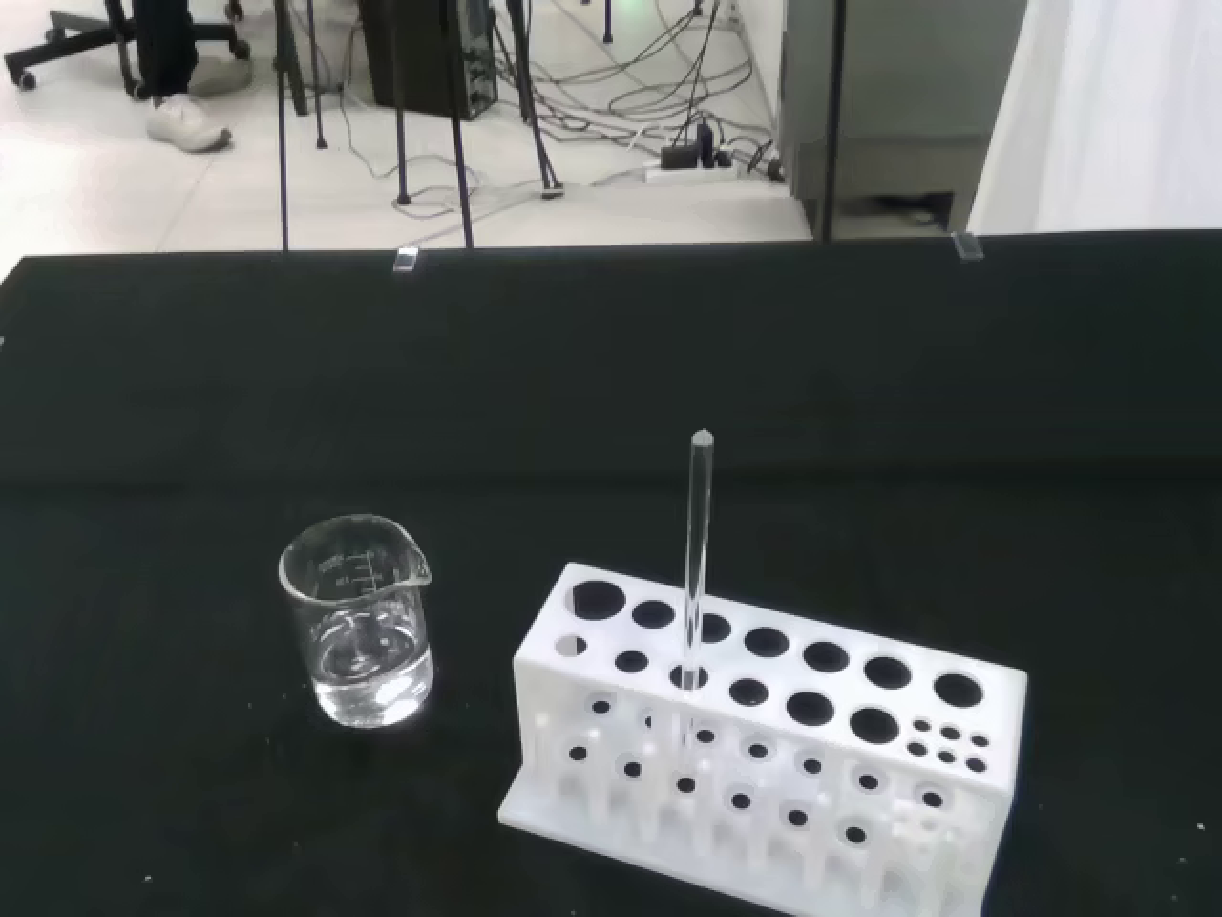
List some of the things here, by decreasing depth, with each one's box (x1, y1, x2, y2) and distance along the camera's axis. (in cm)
1. black office chair: [4, 0, 307, 115], 362.3 cm
2. white power strip: [645, 162, 741, 185], 292.2 cm
3. white curtain: [970, 0, 1222, 235], 145.8 cm
4. glass beaker: [279, 514, 433, 728], 64.1 cm
5. white test tube rack: [500, 564, 1027, 917], 52.7 cm
6. glass stirring rod: [680, 430, 714, 745], 41.3 cm

